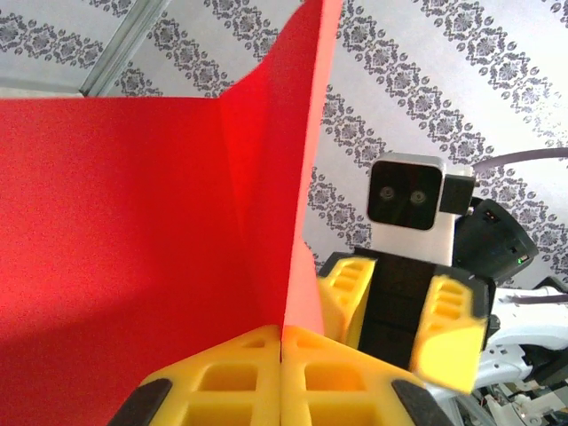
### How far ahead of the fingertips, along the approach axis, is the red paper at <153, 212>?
1.0 in

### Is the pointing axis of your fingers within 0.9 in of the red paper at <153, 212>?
No

